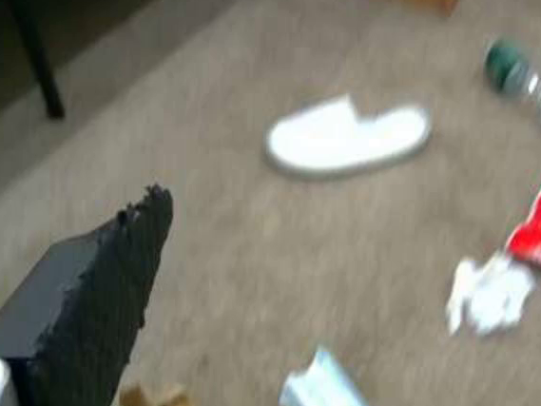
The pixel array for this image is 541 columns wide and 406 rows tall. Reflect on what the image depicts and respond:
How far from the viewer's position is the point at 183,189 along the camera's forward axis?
694 millimetres

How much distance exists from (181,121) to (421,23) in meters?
0.52

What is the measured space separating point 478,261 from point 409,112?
8.99 inches

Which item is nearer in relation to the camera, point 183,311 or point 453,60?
point 183,311

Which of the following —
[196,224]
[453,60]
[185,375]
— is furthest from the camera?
[453,60]

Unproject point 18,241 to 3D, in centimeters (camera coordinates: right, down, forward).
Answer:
(-33.0, 3.8, 65.5)

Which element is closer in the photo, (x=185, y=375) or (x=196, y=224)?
(x=185, y=375)

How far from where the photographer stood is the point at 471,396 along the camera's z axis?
472mm

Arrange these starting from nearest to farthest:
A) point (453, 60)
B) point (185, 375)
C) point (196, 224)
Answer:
1. point (185, 375)
2. point (196, 224)
3. point (453, 60)

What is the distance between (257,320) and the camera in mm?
553

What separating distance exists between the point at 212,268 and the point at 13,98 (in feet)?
1.60

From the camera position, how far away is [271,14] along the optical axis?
39.12 inches

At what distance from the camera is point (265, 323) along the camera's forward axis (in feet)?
1.80

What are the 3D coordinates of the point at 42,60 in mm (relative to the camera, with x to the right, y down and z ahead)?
(-351, -167, 766)

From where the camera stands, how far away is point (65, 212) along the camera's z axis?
2.232ft

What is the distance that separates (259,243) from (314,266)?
79 millimetres

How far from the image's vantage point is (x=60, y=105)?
80.6cm

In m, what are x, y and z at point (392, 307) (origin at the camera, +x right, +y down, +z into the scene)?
(0.148, 0.095, 0.547)

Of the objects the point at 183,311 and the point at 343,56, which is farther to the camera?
the point at 343,56

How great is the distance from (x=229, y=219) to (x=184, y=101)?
9.69 inches

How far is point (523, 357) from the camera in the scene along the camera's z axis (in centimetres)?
49.0

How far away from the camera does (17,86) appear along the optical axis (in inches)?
34.67

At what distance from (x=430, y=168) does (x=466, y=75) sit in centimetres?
23.1
